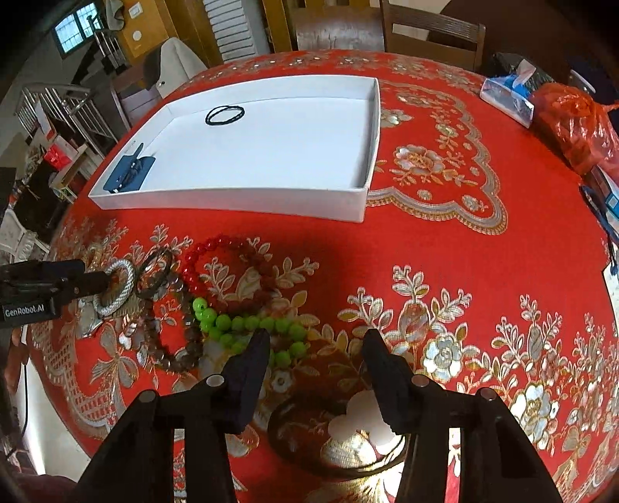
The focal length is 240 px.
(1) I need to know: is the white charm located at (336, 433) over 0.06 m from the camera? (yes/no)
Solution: Yes
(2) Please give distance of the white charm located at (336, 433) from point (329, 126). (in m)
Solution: 0.260 m
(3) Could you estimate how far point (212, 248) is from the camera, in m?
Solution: 0.165 m
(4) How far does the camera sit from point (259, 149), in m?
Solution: 0.206 m
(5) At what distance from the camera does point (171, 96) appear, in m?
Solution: 0.383 m
